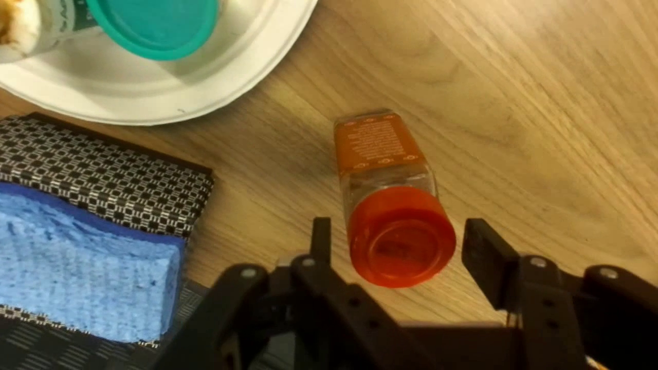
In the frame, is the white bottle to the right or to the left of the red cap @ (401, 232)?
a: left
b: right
a

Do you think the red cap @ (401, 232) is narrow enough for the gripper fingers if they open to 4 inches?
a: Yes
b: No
a

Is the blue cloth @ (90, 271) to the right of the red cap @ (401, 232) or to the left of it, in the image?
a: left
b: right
a

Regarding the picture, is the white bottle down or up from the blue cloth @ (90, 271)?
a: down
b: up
b

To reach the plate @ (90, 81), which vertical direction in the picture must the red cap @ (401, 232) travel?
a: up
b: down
a

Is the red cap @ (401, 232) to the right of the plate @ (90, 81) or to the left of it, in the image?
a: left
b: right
b

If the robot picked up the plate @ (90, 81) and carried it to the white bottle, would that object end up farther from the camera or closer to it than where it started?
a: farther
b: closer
b

